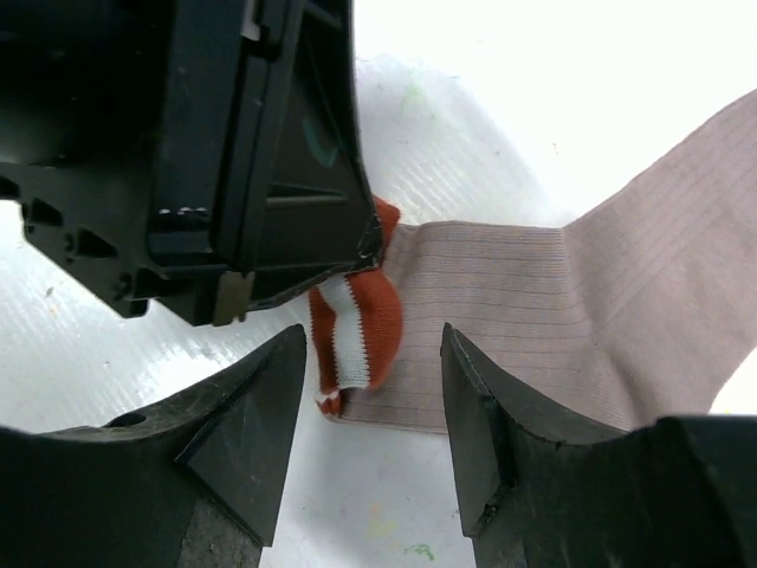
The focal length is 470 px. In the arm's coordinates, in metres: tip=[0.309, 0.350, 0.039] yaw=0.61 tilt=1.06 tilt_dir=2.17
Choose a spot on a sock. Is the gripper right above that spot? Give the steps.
Sock: at (356, 308)
Going straight down, the gripper lands at: (372, 341)
Gap right in the image ≈ -0.006 m
Gap up in the image ≈ 0.011 m
Image right, in the arm's axes = (cos(yaw), sin(yaw)) = (cos(0.61), sin(0.61)) = (0.820, 0.573)
Image up, in the arm's axes = (-sin(yaw), cos(yaw)) = (-0.573, 0.820)
Move = gap right × image right + gap up × image up = -0.006 × (0.820, 0.573) + 0.011 × (-0.573, 0.820) = (-0.011, 0.006) m
Target = tip + move = (0.309, 0.350) + (-0.011, 0.006) = (0.298, 0.356) m
Distance to move = √((-0.011)² + 0.006²) = 0.013 m
Lined up (within 0.02 m)? 0.013 < 0.02, so yes
